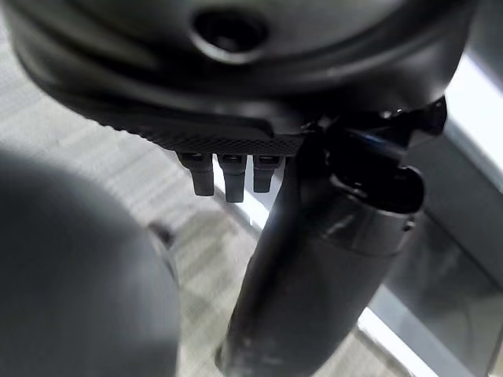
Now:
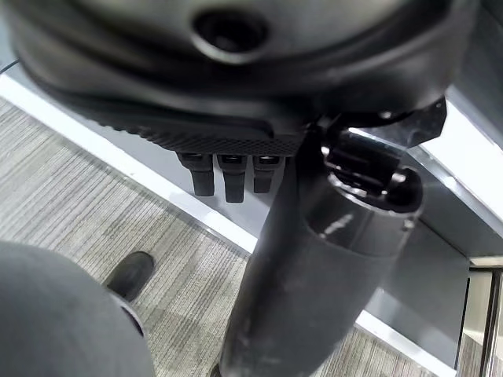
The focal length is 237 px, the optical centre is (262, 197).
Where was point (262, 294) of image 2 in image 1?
on the gripper
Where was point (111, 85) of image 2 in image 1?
on the gripper
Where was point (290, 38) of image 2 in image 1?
on the gripper
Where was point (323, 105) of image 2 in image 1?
on the gripper
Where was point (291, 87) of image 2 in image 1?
on the gripper
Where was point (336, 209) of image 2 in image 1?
on the gripper
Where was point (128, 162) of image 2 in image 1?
hidden
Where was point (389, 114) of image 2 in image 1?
on the gripper
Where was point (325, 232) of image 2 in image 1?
on the gripper
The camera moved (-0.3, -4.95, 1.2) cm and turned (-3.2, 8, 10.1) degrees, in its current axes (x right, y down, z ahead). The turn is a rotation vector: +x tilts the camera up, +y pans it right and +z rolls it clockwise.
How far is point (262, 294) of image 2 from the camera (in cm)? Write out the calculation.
Same point in image 1: it moves with the camera, so can't triangulate
Depth by eye ~ 7.7 cm
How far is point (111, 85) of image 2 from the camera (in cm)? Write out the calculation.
Same point in image 1: it moves with the camera, so can't triangulate
Depth by eye ~ 5.1 cm
